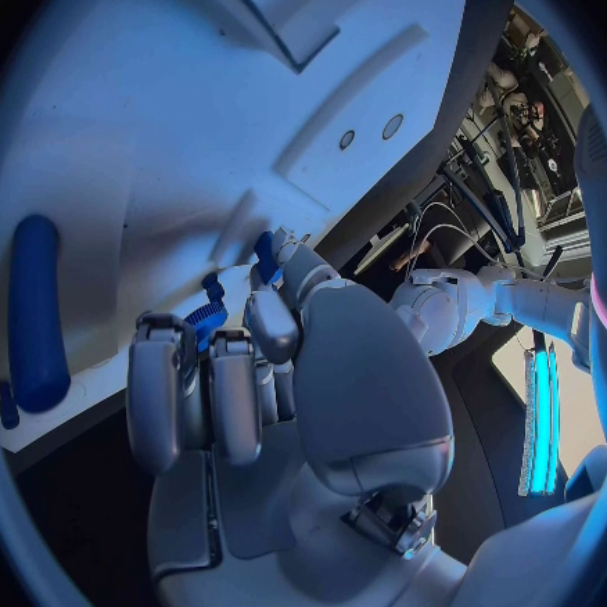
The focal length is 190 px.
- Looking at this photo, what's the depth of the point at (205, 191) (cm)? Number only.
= 7.6
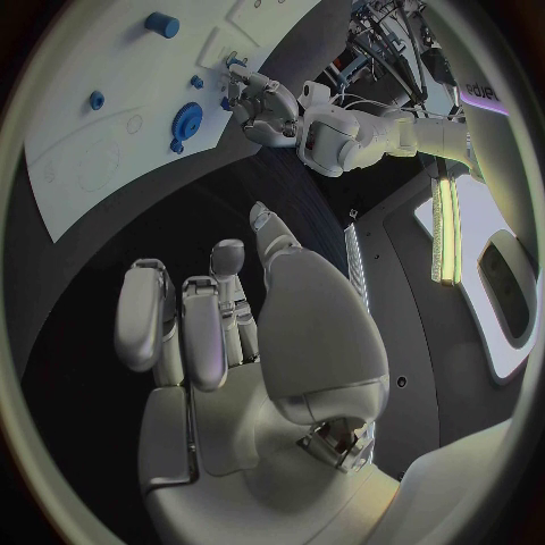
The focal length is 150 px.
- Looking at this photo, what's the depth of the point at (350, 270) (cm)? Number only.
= 209.6
